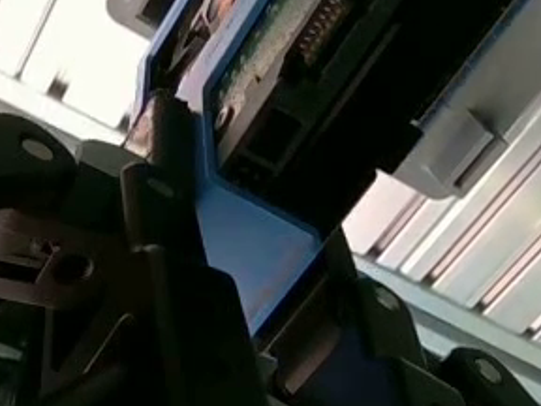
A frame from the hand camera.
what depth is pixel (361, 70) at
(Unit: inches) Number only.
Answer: 4.9
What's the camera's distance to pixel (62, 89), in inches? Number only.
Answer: 14.6
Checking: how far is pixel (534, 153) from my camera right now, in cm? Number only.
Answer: 41.2
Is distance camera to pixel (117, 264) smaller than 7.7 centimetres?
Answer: No.
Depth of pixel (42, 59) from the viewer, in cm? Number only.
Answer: 36.0
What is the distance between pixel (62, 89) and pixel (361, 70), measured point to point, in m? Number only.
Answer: 0.276
